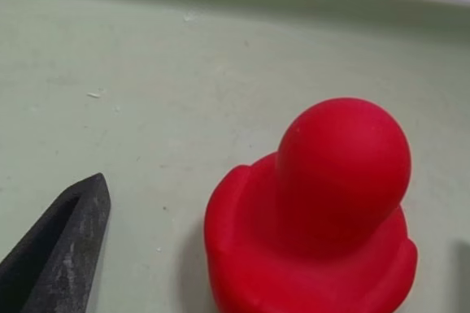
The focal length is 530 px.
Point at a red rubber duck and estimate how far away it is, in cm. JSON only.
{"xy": [311, 252], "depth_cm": 10.2}
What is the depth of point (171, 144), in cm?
14.0
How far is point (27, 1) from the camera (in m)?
0.160
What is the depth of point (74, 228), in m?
0.099
